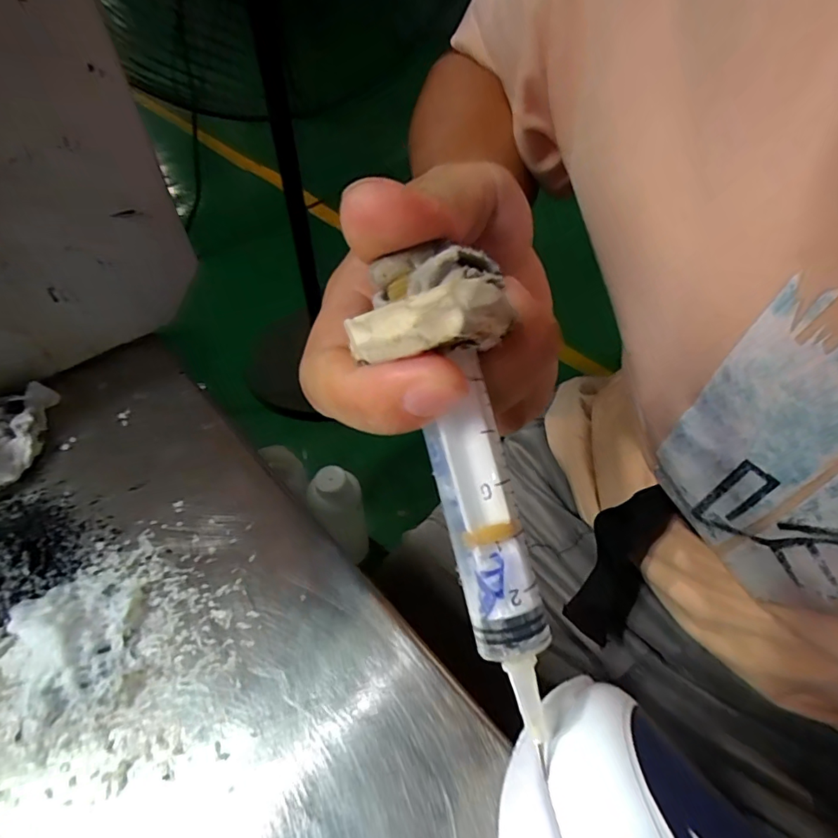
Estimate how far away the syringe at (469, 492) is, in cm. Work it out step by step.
Endpoints: (392, 255), (546, 765)
Actual span ≈ 11.4 cm
Span in pixels = √((546 − 392)² + (765 − 255)²) = 533 px
Focal length ≈ 500 px
Distance = focal length × actual span / span in pixels = 500 × 11.4 / 533 = 10.7 cm
